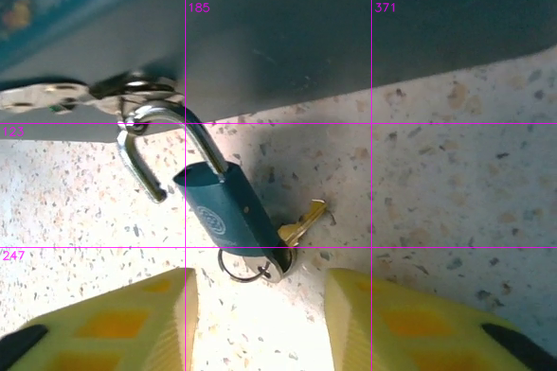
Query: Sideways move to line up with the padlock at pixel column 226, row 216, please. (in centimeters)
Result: 0.9cm left.
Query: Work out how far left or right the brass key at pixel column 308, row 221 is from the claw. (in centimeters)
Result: 1.3cm right.
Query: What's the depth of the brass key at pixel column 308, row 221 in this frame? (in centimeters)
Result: Around 10.2cm.
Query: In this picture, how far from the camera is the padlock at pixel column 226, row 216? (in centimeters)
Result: Around 9.5cm.
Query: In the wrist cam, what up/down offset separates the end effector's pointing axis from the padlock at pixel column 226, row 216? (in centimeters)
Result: 1.5cm up.
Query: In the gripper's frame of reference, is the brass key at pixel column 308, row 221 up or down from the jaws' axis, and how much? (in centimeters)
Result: 0.9cm up.
